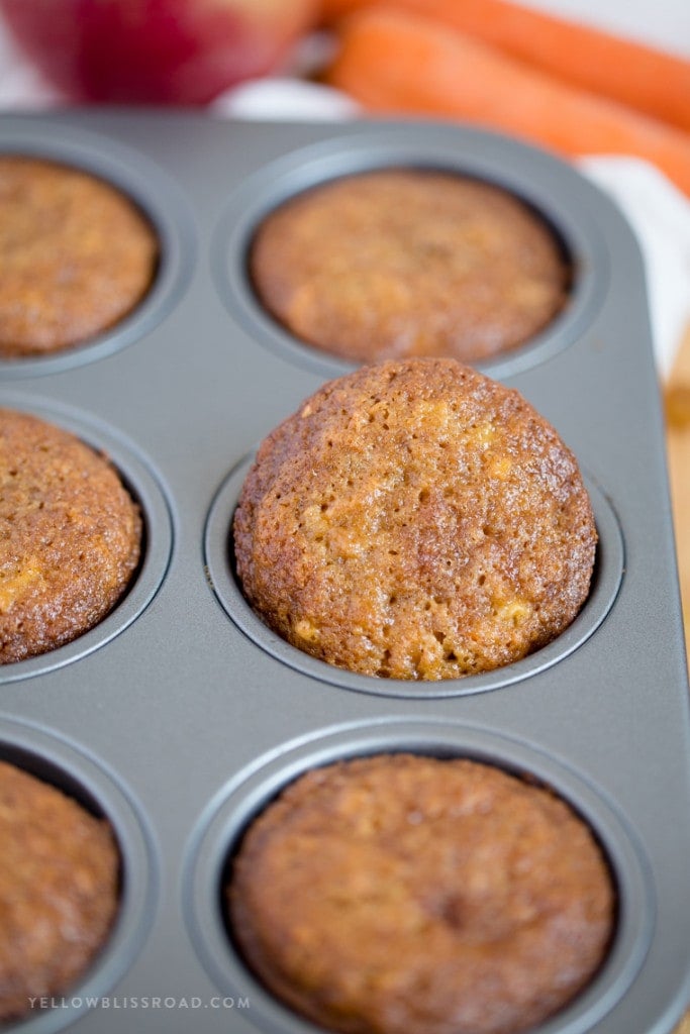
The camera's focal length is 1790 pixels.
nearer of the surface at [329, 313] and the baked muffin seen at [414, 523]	the baked muffin seen at [414, 523]
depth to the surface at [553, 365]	398 mm
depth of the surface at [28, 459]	364 mm
